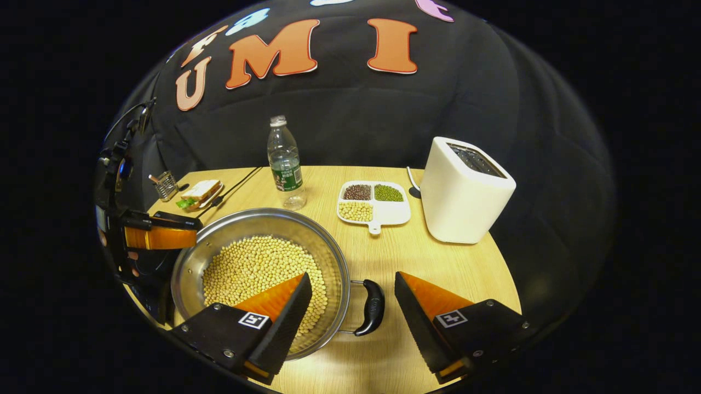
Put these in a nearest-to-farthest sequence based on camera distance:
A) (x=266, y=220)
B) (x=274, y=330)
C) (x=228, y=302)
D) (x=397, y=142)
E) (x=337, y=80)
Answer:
(x=274, y=330) < (x=228, y=302) < (x=266, y=220) < (x=337, y=80) < (x=397, y=142)

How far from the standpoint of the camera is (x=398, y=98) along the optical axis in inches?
17.66

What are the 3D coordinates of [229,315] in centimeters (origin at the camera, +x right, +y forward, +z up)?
(-6.3, 6.5, -6.2)

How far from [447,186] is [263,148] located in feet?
2.121

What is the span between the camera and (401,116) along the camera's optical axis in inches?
19.60

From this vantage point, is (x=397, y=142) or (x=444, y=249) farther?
(x=397, y=142)

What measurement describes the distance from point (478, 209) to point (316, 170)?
46.8 cm

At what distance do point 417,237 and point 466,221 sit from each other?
105 mm

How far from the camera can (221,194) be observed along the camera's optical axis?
0.459 meters

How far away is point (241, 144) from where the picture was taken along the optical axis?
1.922ft

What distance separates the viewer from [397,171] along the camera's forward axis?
21.52 inches

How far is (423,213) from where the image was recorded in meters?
0.387

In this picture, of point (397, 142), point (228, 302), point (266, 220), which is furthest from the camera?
point (397, 142)

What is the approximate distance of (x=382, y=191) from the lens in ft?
1.419

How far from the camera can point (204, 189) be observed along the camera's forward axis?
1.363 ft

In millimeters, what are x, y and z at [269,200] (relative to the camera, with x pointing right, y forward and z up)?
(-201, 433, 40)

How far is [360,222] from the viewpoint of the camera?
35.6 cm

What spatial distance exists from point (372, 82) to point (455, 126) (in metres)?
0.331

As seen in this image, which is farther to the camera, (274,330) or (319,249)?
(319,249)

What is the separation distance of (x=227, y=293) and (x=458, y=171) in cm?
42.0

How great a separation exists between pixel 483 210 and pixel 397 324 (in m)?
0.244

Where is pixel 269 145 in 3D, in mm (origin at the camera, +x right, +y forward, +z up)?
(-147, 293, 147)
